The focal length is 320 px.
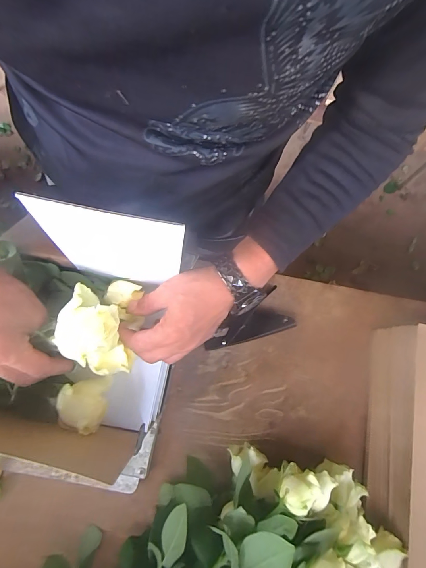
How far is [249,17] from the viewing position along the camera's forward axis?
0.487 feet

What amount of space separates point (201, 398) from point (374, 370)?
0.28 m

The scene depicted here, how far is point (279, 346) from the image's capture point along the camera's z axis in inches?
20.99

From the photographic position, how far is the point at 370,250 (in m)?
1.31

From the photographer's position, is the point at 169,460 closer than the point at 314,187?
No

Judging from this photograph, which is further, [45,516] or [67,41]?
[45,516]

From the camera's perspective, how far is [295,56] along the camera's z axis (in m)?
0.18

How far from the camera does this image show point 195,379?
0.52m

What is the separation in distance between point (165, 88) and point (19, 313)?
246 mm

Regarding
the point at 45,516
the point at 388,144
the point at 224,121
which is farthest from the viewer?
the point at 45,516

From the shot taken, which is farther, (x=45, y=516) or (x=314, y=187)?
(x=45, y=516)

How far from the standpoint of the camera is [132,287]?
14.60 inches

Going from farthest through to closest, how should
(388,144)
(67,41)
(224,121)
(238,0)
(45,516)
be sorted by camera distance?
(45,516)
(388,144)
(224,121)
(67,41)
(238,0)

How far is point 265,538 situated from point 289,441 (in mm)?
180

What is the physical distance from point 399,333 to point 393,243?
0.99m

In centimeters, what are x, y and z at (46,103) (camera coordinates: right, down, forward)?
(-13.9, -15.1, 26.1)

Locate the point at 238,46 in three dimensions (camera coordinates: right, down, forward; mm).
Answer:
(14, -129, 169)

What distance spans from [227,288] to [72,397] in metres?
0.19

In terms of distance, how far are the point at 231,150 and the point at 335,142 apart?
0.12 m

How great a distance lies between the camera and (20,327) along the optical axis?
308 millimetres

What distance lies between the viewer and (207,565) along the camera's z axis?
0.37m

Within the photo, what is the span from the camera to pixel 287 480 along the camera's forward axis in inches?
14.81

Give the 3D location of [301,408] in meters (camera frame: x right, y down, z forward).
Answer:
(0.142, 0.199, 0.519)
